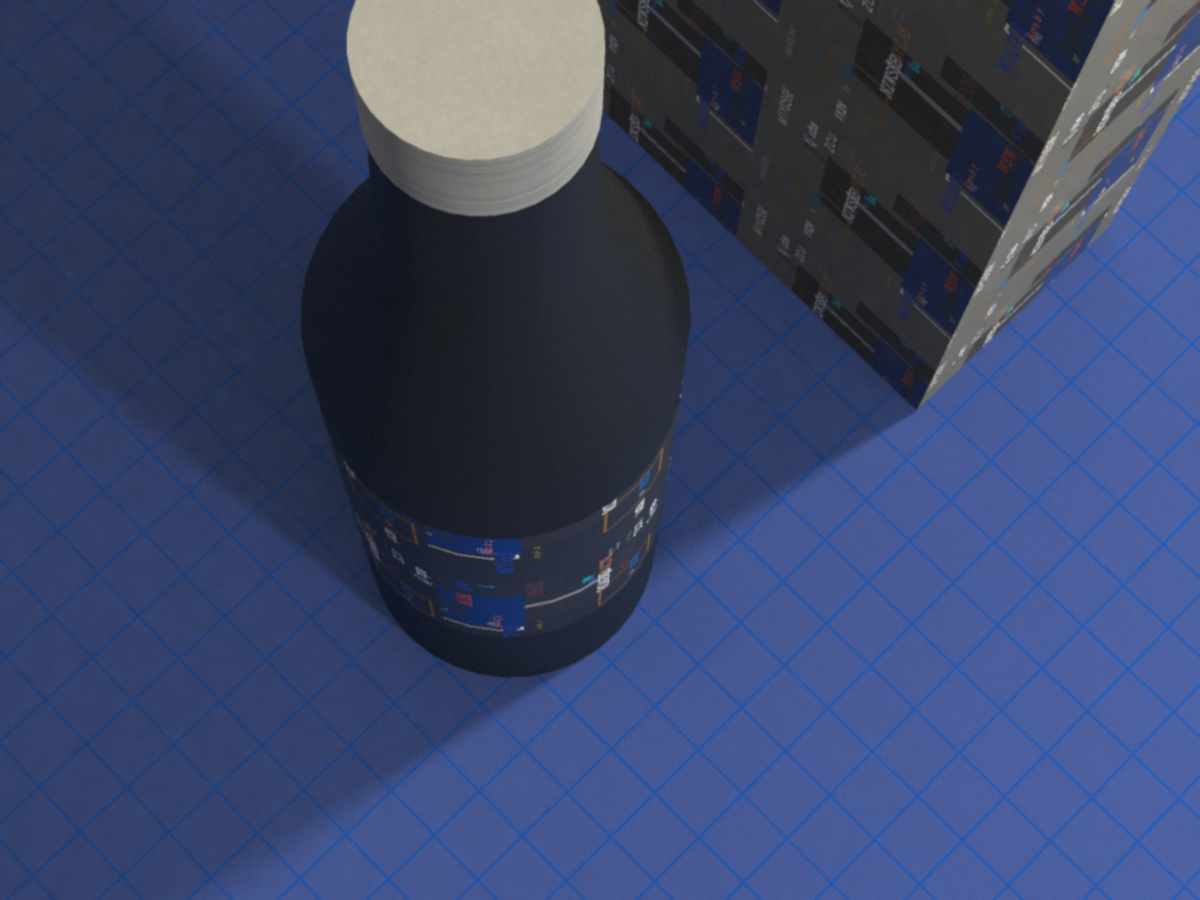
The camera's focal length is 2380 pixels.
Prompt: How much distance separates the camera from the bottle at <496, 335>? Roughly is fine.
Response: 325 millimetres

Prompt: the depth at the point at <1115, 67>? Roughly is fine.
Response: 369 millimetres

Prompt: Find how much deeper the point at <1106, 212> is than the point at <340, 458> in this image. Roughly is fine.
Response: 109 millimetres

